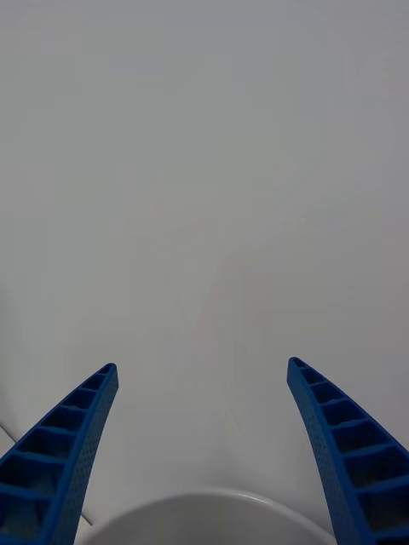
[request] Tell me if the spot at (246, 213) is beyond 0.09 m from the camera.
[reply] yes
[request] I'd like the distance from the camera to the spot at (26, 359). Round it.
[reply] 0.46 m.
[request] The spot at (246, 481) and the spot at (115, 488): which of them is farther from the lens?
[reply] The spot at (115, 488) is more distant.
